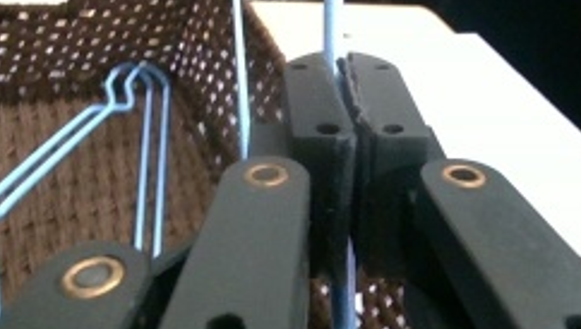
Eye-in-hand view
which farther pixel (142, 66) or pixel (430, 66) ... pixel (430, 66)
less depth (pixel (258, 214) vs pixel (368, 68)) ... pixel (258, 214)
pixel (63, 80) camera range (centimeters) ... 36.9
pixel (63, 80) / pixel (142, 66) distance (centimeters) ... 5.7
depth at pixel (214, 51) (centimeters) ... 36.2
